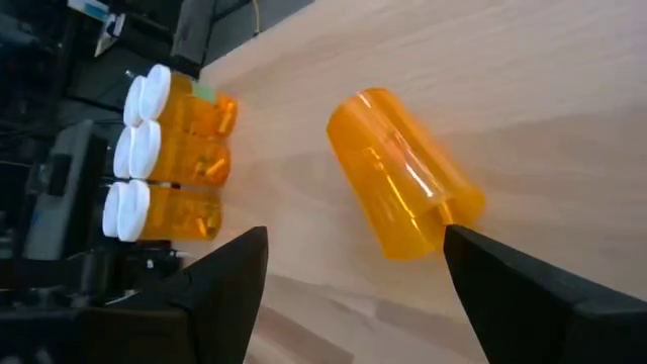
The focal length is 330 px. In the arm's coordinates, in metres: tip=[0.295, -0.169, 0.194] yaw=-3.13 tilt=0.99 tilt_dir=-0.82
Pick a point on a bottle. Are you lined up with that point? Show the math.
Bottle: pixel (405, 201)
Spot straight below the gripper: (404, 244)
Gap right in the picture ~ 0.004 m
Gap up in the picture ~ 0.016 m
Picture right, in the arm's axes = (cos(yaw), sin(yaw)) = (cos(-3.13), sin(-3.13)) = (-1.000, -0.012)
Picture up, in the arm's axes = (-sin(yaw), cos(yaw)) = (0.012, -1.000)
Move = gap right * picture right + gap up * picture up = 0.004 * (-1.000, -0.012) + 0.016 * (0.012, -1.000) = (-0.004, -0.016) m
Goal = tip + move = (0.295, -0.169) + (-0.004, -0.016) = (0.291, -0.185) m
Length of the move = sqrt((-0.004)**2 + (-0.016)**2) = 0.016 m
Lined up (within 0.02 m)? 0.016 < 0.02, so yes
